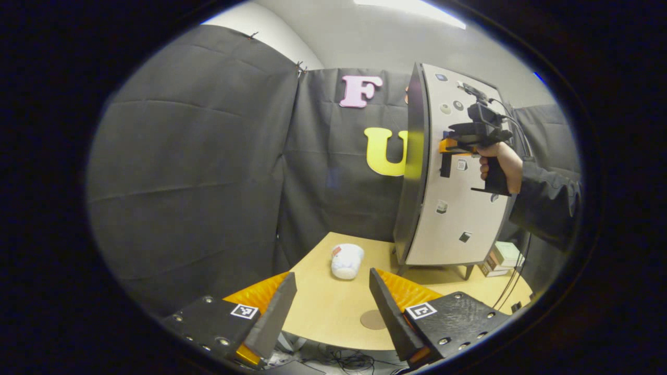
Depth estimate for the counter @ (323, 307), please.
~40.9 cm

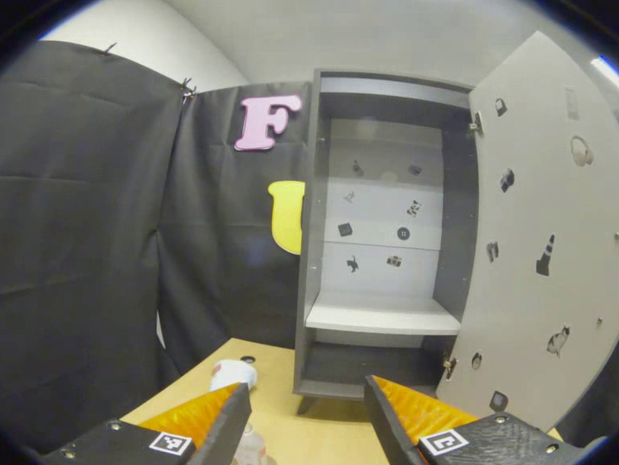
Depth estimate for the grey cabinet @ (385, 227), please.
~75.7 cm

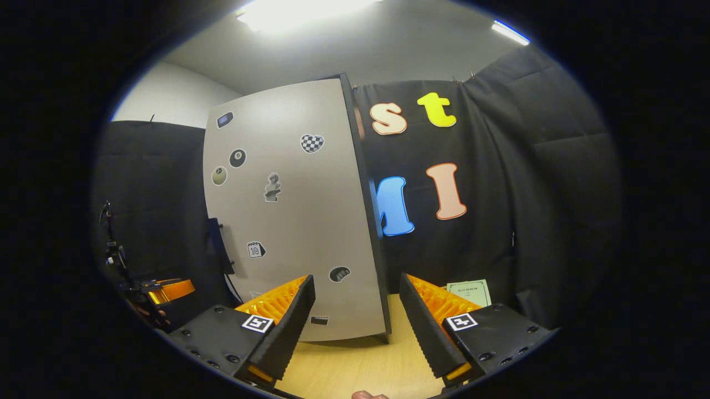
Depth estimate for the spot at pixel (307, 179), please.
~25.0 cm

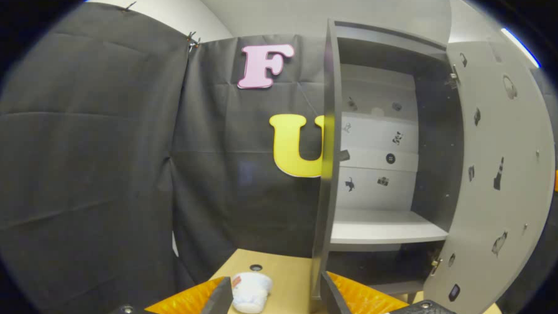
Depth estimate for the spot at pixel (146, 252), please.
~64.6 cm

